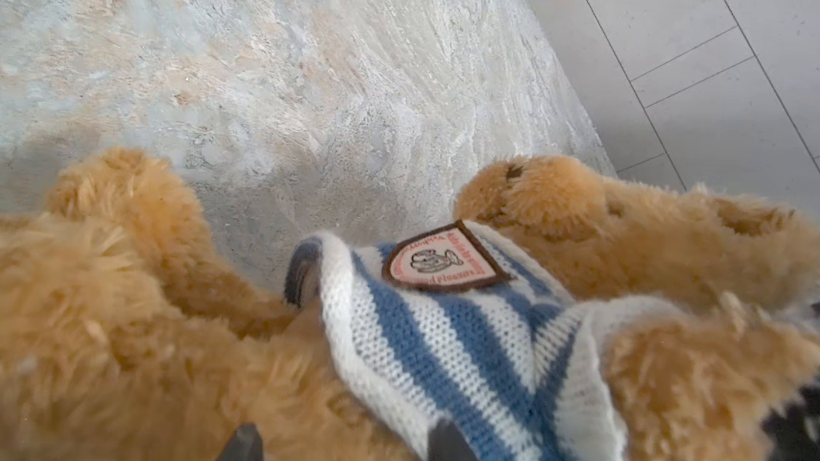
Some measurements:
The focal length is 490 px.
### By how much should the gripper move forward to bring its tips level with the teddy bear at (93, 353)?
1.0 inches.

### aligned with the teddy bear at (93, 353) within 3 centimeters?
No.

